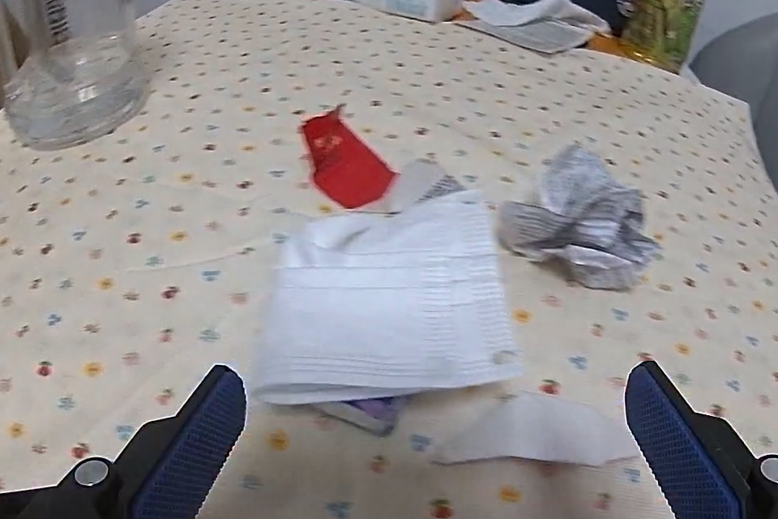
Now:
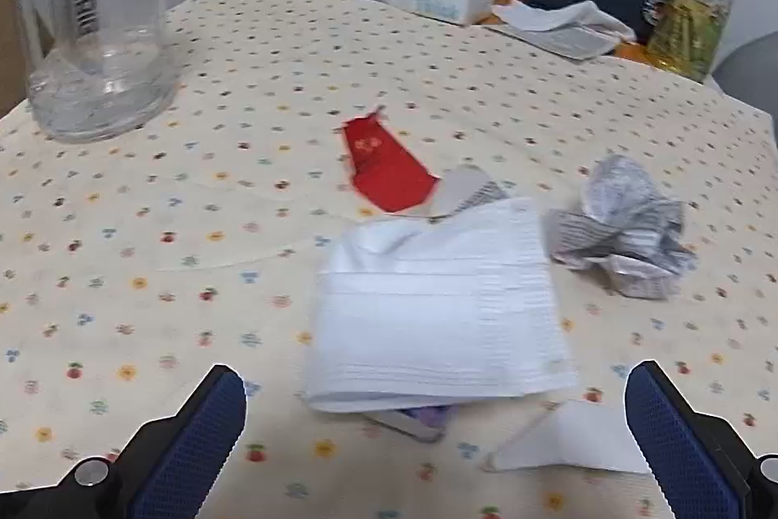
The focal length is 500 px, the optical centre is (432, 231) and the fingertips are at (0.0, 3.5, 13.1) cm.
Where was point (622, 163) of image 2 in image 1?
[579, 153]
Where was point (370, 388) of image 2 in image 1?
[316, 379]
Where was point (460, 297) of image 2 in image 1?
[407, 289]
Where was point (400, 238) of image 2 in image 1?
[352, 233]
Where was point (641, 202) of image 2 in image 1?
[596, 191]
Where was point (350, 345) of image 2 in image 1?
[297, 338]
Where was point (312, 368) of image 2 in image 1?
[262, 361]
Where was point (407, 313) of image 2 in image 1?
[352, 306]
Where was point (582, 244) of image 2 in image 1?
[539, 236]
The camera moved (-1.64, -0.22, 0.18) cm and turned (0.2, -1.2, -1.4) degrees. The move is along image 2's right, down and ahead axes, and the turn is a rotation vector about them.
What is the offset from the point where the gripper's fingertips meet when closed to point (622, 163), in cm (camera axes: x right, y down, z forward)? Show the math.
In image 1: (579, 153)
Lens distortion: too large to triangulate
Depth ≈ 23.9 cm
Right of the camera ≈ 9.7 cm
Down from the camera ≈ -3.5 cm
Offset = (right, down, depth) - fingertips = (9.7, -3.5, 23.9) - (0.0, 3.5, 13.1) = (9.7, -7.0, 10.8) cm
Is that point where the fingertips would close? no
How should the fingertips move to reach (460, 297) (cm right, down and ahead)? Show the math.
In image 1: (407, 289)
Lens distortion: small
Corrected for the turn = (407, 289) rotated by (-0.2, 1.2, 1.4) degrees = (416, 290)
Shift in x = 416 - 460 = -44 px
Pixels from centre = 416 - 432 = -16 px
Depth = (focal length · move right - pixels from centre · move ahead) / shift = (500 · (-1.64) - (-16) · 0.18) / (-44) = (-820 - (-2.88)) / (-44) = -817.12 / (-44) = 18.6 cm
Right of the camera = (x - centre x) · depth / focal length = (460 - 432) · 18.6 / 500 = 1.0 cm
Down from the camera = (y - centre y) · depth / focal length = (297 - 231) · 18.6 / 500 = 2.5 cm
Offset = (right, down, depth) - fingertips = (1.0, 2.5, 18.6) - (0.0, 3.5, 13.1) = (1.0, -1.0, 5.5) cm
Is that point where the fingertips would close? no
